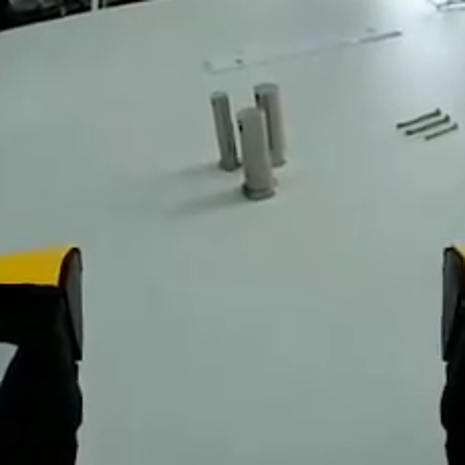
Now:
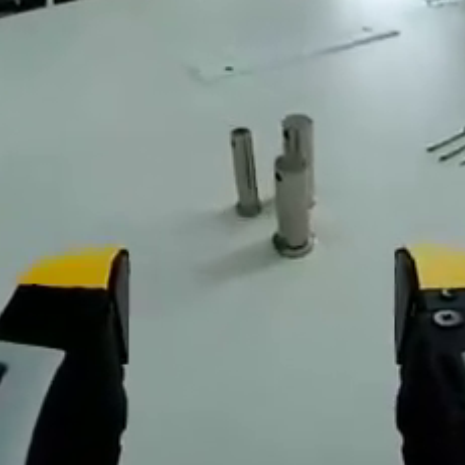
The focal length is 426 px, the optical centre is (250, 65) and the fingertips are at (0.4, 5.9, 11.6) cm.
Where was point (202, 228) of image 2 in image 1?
[186, 178]
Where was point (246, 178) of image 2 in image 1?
[226, 138]
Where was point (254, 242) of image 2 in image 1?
[225, 189]
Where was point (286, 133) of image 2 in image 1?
[257, 98]
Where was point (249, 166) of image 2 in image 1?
[228, 129]
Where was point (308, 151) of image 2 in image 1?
[276, 114]
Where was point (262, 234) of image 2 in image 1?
[233, 183]
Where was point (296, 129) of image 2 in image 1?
[266, 95]
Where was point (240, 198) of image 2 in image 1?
[222, 156]
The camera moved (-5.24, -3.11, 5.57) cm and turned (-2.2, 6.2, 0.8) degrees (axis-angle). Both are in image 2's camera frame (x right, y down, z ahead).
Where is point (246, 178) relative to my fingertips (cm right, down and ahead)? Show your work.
In image 1: (226, 138)
Lens distortion: small
Without the rotation = (226, 138) rotated by (2.2, -6.2, -0.8) degrees = (180, 123)
Disparity in x = 180 - 246 = -66 px
Pixels from centre = 180 - 250 = -70 px
Depth = (focal length · move right - pixels from centre · move ahead) / disparity = (426 · (-5.24) - (-70) · 5.57) / (-66) = (-2232.24 - (-389.9)) / (-66) = -1842.34 / (-66) = 27.9 cm
Right of the camera ≈ -0.3 cm
Down from the camera ≈ 7.6 cm
From the fingertips = (right, down, depth) - fingertips = (-0.3, 7.6, 27.9) - (0.4, 5.9, 11.6) = (-0.7, 1.7, 16.3) cm
Would closing now pinch that exact spot? no
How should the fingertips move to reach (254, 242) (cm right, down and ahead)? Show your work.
In image 1: (225, 189)
Lens distortion: noticeable, but triangulation still works here
Without the rotation = (225, 189) rotated by (2.2, -6.2, -0.8) degrees = (180, 173)
Disparity in x = 180 - 254 = -74 px
Pixels from centre = 180 - 250 = -70 px
Depth = (focal length · move right - pixels from centre · move ahead) / disparity = (426 · (-5.24) - (-70) · 5.57) / (-74) = (-2232.24 - (-389.9)) / (-74) = -1842.34 / (-74) = 24.9 cm
Right of the camera ≈ 0.3 cm
Down from the camera ≈ 11.0 cm
From the fingertips = (right, down, depth) - fingertips = (0.3, 11.0, 24.9) - (0.4, 5.9, 11.6) = (-0.1, 5.1, 13.3) cm
Would closing now pinch that exact spot? no
